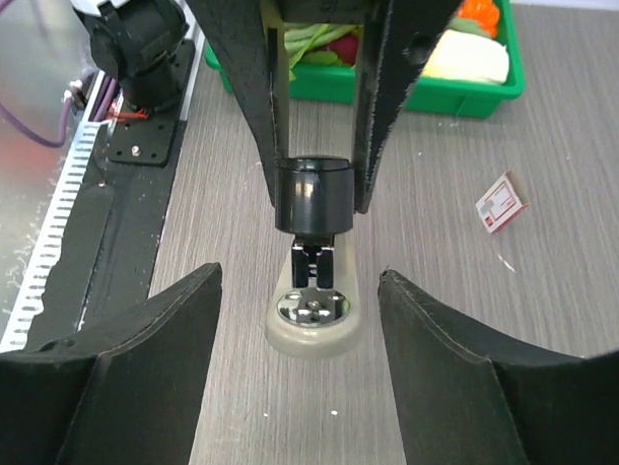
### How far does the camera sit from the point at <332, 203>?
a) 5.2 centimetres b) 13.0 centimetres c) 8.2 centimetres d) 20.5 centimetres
b

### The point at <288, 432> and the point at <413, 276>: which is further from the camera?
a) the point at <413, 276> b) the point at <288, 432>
a

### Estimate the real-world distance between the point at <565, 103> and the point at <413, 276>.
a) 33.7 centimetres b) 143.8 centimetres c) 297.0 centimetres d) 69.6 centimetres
a

